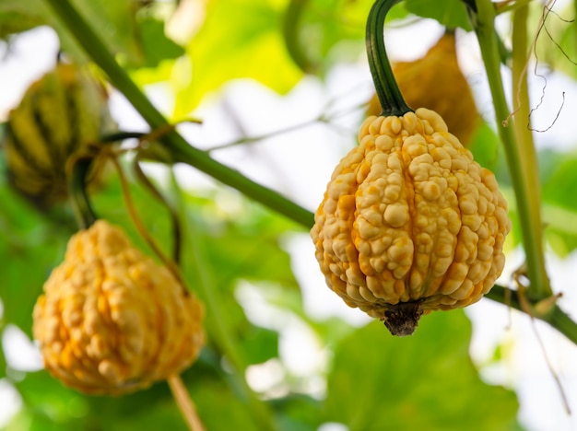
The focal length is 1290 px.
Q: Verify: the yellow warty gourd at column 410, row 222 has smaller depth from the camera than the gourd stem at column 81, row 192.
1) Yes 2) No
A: 1) Yes
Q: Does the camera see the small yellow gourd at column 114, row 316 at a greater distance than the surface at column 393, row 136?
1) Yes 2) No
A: 1) Yes
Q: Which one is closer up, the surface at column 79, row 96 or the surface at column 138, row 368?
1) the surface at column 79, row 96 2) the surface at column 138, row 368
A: 2) the surface at column 138, row 368
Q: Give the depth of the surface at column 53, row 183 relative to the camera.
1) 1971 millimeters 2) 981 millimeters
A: 2) 981 millimeters
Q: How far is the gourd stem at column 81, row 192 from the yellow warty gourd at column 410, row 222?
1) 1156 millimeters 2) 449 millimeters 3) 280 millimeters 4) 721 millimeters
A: 3) 280 millimeters
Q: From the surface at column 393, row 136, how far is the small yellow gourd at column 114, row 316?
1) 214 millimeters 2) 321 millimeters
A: 1) 214 millimeters
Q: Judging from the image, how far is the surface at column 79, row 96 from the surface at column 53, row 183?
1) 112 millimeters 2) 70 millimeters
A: 2) 70 millimeters
